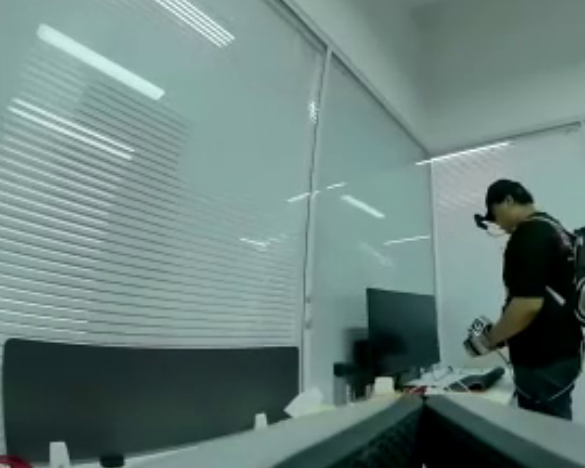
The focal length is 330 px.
Compare the depth of the spot at <438, 55> and the spot at <469, 278>; which is closer to the camera?
Answer: The spot at <469, 278>.
Distance of the spot at <527, 157> relative to the spot at <258, 22>?
Answer: 1.93 m.
Please tell me the depth of the spot at <527, 157> as seen from the camera.
Answer: 1.87 m.
Now find how far the spot at <280, 193> is from the spot at <414, 241>.
Answer: 1.15 m.
